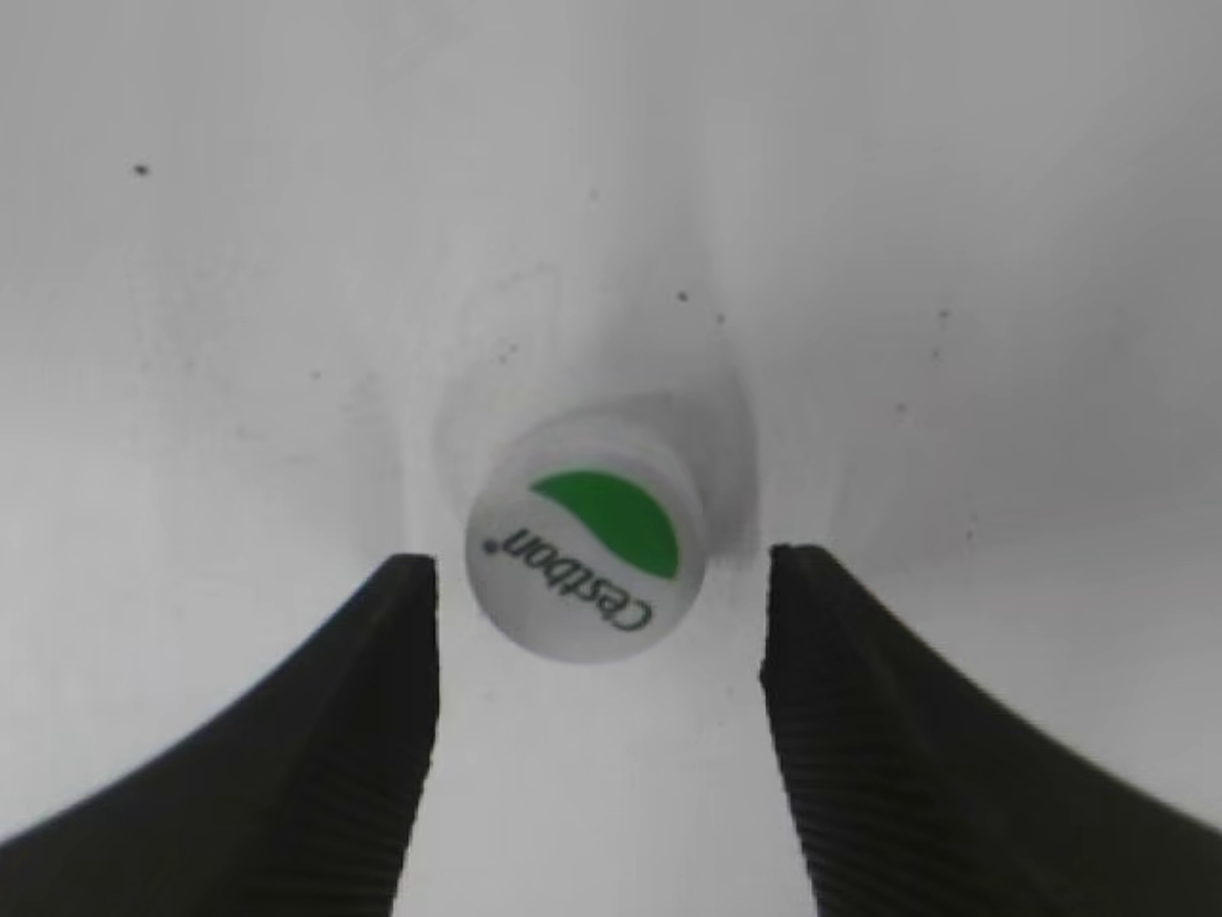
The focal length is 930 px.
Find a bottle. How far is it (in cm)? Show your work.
Pixel: (587, 539)
Edge pixels: (567, 413), (603, 661)
Size in the image = √((603 − 567)² + (661 − 413)²) = 251 px
Physical size ≈ 3.1 cm
Depth = focal length × physical size / size in the image = 930 × 3.1 / 251 = 11.5 cm
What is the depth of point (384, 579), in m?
0.11
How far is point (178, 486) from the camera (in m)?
0.12
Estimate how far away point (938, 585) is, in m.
0.13
